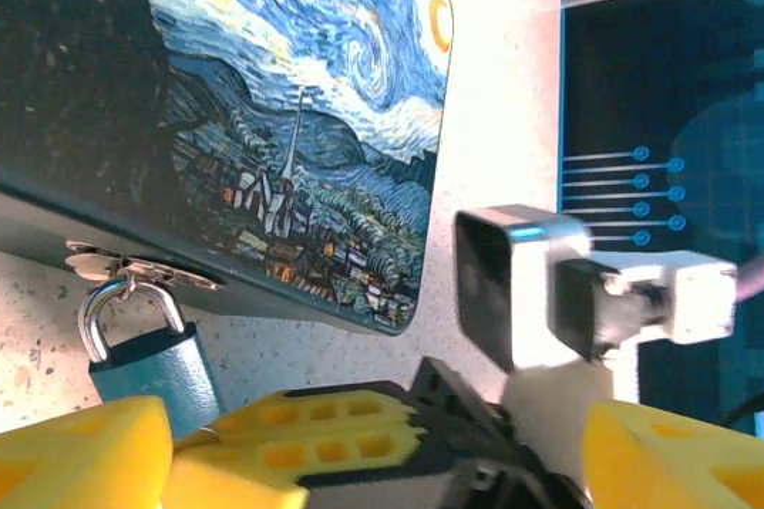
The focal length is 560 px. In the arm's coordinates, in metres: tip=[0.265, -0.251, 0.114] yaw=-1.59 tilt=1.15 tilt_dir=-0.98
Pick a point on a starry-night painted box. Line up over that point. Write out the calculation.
Starry-night painted box: at (188, 74)
Where the gripper would land: (104, 381)
Gap right in the picture ≈ -0.014 m, after correcting for the viewing angle (in raw pixels, the point is right of the landing spot)
Gap up in the picture ≈ 0.062 m
Picture right, in the arm's axes = (cos(yaw), sin(yaw)) = (cos(-1.59), sin(-1.59)) = (-0.019, -1.000)
Picture up, in the arm's axes = (-sin(yaw), cos(yaw)) = (1.000, -0.019)
Move = gap right * picture right + gap up * picture up = -0.014 * (-0.019, -1.000) + 0.062 * (1.000, -0.019) = (0.062, 0.013) m
New position = tip + move = (0.265, -0.251) + (0.062, 0.013) = (0.327, -0.238) m
Distance to move = sqrt(0.062^2 + 0.013^2) = 0.063 m
Lined up already (within 0.02 m)? 0.063 >= 0.02, so no
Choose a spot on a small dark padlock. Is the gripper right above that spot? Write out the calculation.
Small dark padlock: at (162, 363)
Where the gripper would land: (104, 381)
Gap right in the picture ≈ 0.009 m
Gap up in the picture ≈ 0.004 m
Picture right, in the arm's axes = (cos(yaw), sin(yaw)) = (cos(-1.59), sin(-1.59)) = (-0.019, -1.000)
Picture up, in the arm's axes = (-sin(yaw), cos(yaw)) = (1.000, -0.019)
Move = gap right * picture right + gap up * picture up = 0.009 * (-0.019, -1.000) + 0.004 * (1.000, -0.019) = (0.004, -0.009) m
New position = tip + move = (0.265, -0.251) + (0.004, -0.009) = (0.269, -0.260) m
Distance to move = sqrt(0.004^2 + (-0.009)^2) = 0.010 m
Lined up (within 0.02 m)? 0.010 < 0.02, so yes
